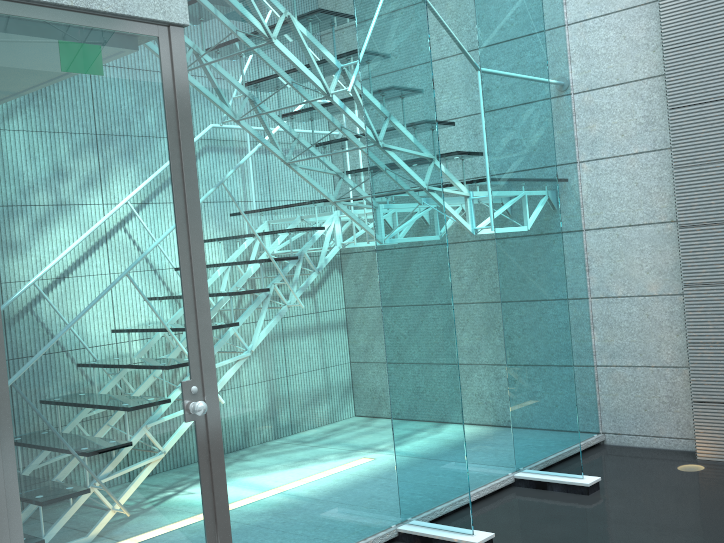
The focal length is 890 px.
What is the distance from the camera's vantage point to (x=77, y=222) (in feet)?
9.14

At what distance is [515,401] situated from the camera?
14.9ft

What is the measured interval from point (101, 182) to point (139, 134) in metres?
0.23

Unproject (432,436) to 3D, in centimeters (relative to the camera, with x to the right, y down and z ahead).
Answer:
(30, 69, 372)

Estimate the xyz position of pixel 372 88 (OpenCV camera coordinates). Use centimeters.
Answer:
(4, -78, 380)

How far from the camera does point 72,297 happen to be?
2.76 m

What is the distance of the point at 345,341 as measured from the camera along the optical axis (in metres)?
3.67

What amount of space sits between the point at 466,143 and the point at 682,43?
1282 mm

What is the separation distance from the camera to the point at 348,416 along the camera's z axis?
366 cm

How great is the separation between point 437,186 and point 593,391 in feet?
7.27

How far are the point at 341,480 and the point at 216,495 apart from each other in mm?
654

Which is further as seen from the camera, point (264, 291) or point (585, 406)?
point (585, 406)

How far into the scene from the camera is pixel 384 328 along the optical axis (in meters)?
3.85

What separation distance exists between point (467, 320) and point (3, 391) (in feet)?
7.72

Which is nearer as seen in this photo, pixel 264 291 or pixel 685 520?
pixel 264 291

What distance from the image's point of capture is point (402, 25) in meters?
3.67

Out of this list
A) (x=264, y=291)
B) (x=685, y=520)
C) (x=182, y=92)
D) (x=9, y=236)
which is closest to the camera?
(x=9, y=236)

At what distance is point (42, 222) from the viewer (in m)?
2.70

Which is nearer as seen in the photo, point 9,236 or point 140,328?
point 9,236

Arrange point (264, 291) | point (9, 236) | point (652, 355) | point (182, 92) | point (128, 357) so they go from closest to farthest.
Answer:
point (9, 236) → point (128, 357) → point (182, 92) → point (264, 291) → point (652, 355)

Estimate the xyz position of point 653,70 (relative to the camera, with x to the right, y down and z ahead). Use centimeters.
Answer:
(161, -111, 492)

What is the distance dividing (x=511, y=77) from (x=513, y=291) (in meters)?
1.07

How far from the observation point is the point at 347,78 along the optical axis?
149 inches
